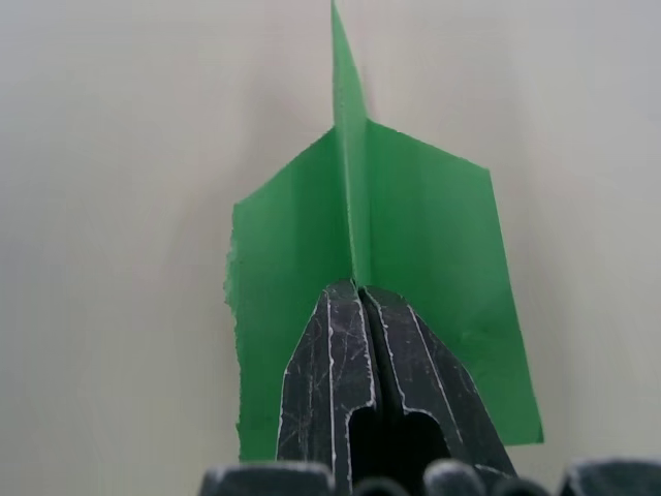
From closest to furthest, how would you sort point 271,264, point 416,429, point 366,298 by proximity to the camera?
point 416,429
point 366,298
point 271,264

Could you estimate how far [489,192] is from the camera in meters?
0.143

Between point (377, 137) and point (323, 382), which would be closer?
point (323, 382)

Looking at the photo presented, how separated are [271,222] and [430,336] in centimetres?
6.7

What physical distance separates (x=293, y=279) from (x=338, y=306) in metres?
0.041

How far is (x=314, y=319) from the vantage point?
7.2 centimetres

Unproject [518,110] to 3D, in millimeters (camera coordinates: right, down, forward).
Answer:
(81, -59, 174)

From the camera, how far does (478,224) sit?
0.128 meters

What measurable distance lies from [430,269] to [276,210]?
0.049 m

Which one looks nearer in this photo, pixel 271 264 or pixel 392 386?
pixel 392 386

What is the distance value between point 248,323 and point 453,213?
7.0cm

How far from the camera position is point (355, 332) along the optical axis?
0.225ft

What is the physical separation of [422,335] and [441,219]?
0.196 feet

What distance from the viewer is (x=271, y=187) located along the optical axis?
130mm

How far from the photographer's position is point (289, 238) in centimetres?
11.7

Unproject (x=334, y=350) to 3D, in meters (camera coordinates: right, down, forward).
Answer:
(0.000, 0.017, 0.065)

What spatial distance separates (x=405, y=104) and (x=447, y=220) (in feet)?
0.236

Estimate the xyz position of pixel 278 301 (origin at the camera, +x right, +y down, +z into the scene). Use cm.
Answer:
(-1.5, 1.5, 11.1)

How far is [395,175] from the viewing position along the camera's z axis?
0.420 ft

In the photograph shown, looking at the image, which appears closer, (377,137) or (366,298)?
(366,298)

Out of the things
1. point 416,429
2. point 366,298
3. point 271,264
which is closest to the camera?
point 416,429

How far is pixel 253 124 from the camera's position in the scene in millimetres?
169

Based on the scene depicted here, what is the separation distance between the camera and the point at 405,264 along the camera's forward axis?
4.58 inches
